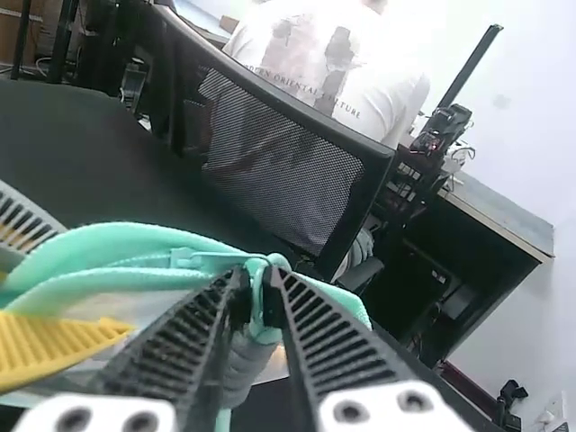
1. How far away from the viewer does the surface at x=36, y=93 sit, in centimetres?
59.8cm, roughly.
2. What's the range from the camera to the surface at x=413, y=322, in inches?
Around 61.2in.
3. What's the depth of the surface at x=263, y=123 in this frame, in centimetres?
66.1cm, roughly.
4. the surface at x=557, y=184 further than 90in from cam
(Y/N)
N
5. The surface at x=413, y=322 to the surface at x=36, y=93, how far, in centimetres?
Estimated: 141.6cm.
